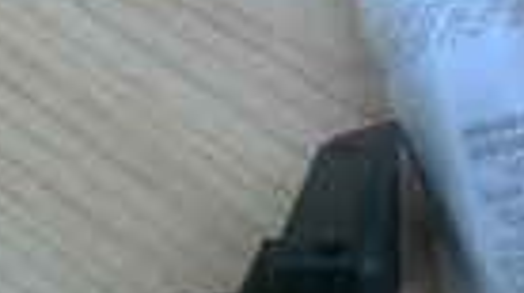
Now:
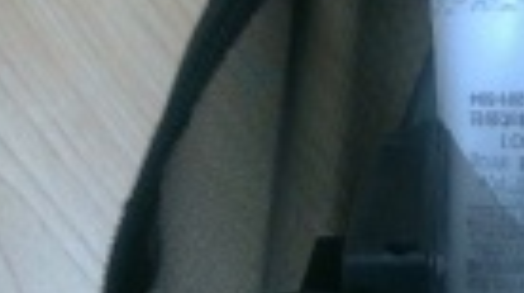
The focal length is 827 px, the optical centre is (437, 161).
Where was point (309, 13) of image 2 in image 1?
out of view
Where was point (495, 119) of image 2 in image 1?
moved
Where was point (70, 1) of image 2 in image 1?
out of view
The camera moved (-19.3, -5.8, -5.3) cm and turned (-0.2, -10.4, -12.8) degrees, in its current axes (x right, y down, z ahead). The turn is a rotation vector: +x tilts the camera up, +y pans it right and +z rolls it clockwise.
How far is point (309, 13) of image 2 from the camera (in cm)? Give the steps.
In image 1: out of view, so can't triangulate
Depth by eye ≈ 19.3 cm
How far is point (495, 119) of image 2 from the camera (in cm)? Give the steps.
In image 1: it moved, so can't triangulate
Depth by eye ≈ 10.0 cm
